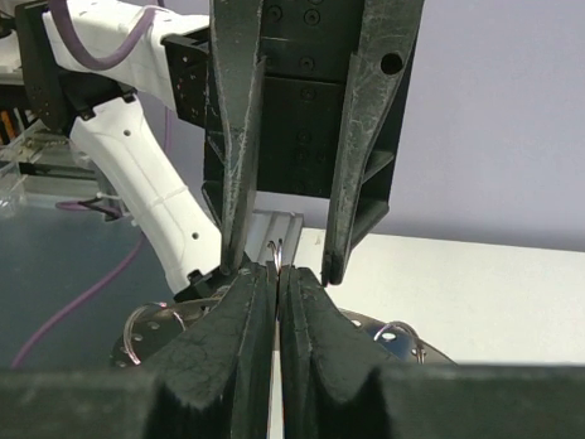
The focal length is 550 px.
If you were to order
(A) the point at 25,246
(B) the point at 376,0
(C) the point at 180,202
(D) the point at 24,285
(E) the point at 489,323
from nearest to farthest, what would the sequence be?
(B) the point at 376,0, (C) the point at 180,202, (E) the point at 489,323, (D) the point at 24,285, (A) the point at 25,246

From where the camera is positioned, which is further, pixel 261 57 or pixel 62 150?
pixel 62 150

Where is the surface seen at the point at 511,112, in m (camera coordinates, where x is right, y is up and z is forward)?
(0.276, 0.134, 0.688)

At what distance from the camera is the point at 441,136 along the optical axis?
723mm

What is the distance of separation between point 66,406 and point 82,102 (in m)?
0.528

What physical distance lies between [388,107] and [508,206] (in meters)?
0.639

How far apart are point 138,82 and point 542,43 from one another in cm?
47.2

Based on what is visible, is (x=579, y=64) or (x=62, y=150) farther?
(x=62, y=150)

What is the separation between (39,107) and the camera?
52.3cm

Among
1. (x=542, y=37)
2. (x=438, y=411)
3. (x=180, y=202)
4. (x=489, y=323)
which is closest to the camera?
(x=438, y=411)

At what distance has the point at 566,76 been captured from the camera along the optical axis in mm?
648

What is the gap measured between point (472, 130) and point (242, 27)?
578 millimetres

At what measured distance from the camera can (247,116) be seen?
18.5 cm

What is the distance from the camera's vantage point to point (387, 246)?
79.0 cm

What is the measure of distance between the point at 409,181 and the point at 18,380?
30.08 inches

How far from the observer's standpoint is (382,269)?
2.463ft

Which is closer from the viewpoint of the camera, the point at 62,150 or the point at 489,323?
the point at 489,323

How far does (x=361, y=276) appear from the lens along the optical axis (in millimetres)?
740

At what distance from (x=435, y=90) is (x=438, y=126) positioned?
0.052 metres

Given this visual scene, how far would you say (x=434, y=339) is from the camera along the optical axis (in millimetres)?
652

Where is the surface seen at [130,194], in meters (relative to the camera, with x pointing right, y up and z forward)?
(-0.158, 0.024, 0.533)

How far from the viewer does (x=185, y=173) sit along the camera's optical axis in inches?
32.92

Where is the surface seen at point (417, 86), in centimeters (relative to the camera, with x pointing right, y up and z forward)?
(15.8, 16.7, 68.6)
